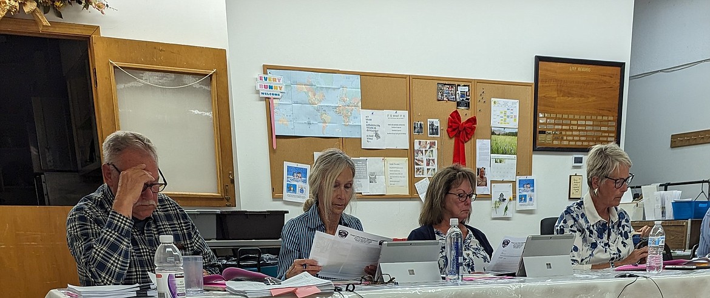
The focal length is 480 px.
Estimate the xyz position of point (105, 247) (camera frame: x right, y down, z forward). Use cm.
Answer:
(-83, 32, 159)

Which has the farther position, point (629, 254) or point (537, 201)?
point (537, 201)

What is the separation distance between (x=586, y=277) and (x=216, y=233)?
2.03m

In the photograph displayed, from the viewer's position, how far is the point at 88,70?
2.88 m

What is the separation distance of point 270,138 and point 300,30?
77 cm

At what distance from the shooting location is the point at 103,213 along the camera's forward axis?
5.73 ft

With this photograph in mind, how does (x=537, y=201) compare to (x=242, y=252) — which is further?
(x=537, y=201)

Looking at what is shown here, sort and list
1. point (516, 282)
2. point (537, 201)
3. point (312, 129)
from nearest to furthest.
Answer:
point (516, 282) → point (312, 129) → point (537, 201)

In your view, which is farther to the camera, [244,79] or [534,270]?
[244,79]

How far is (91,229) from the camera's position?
1.68m

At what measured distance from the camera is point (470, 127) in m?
3.71

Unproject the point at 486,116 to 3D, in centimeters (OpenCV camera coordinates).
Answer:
(103, -26, 377)

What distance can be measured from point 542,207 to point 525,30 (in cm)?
145

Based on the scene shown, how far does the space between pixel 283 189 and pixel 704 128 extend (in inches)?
148

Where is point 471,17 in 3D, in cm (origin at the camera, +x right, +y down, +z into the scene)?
(90, -102, 373)

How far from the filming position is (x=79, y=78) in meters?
2.91

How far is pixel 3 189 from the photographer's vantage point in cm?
275

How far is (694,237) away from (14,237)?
455 centimetres

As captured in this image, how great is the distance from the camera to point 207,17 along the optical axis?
3.06 meters

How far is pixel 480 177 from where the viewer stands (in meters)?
3.77

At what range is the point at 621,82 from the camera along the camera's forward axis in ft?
13.4

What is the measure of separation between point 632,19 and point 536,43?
3.11 ft

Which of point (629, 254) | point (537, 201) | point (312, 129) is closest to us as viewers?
point (629, 254)
